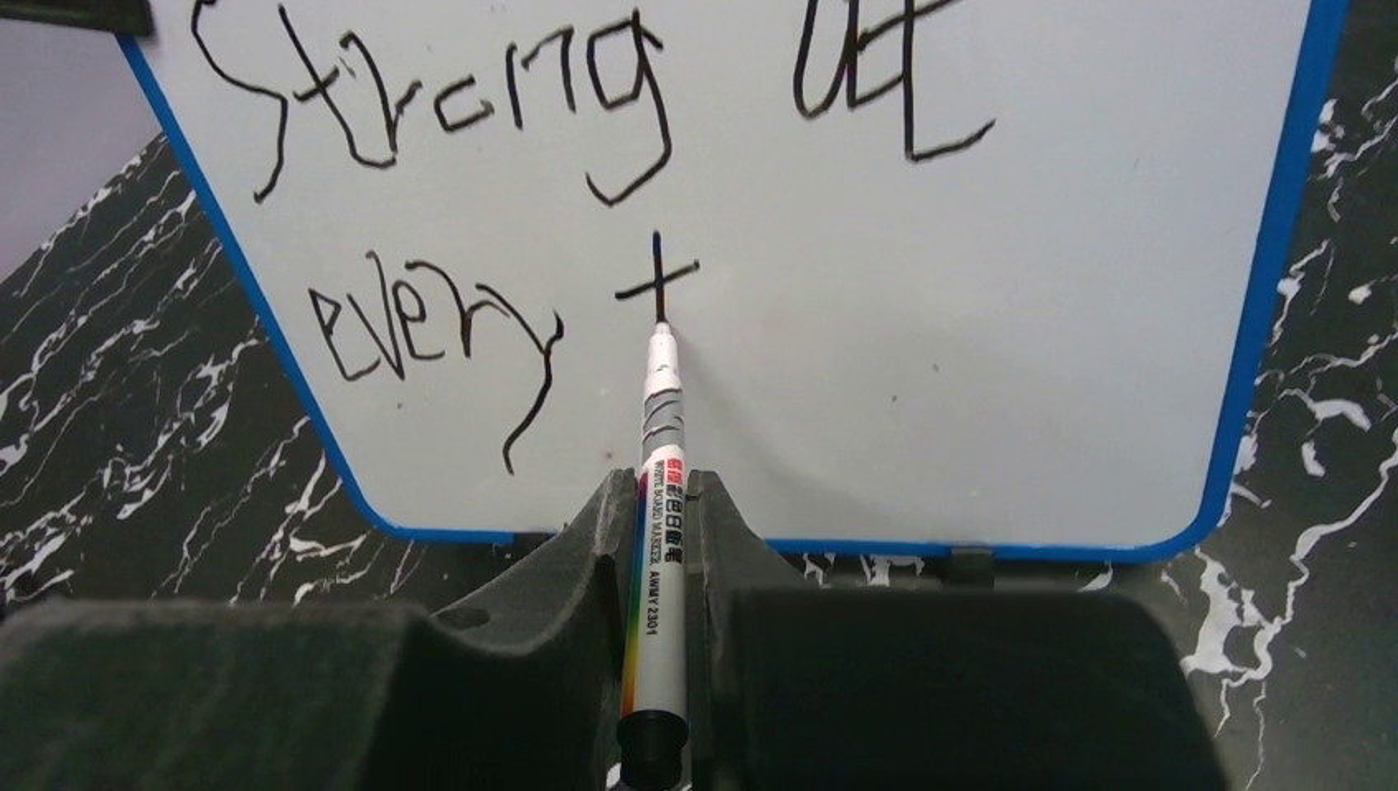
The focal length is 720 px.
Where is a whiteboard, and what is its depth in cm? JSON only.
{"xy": [973, 185], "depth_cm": 16.6}
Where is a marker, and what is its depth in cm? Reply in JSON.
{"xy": [643, 750], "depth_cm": 8.5}
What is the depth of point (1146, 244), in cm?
16.3
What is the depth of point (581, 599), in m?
0.079
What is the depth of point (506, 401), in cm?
23.8
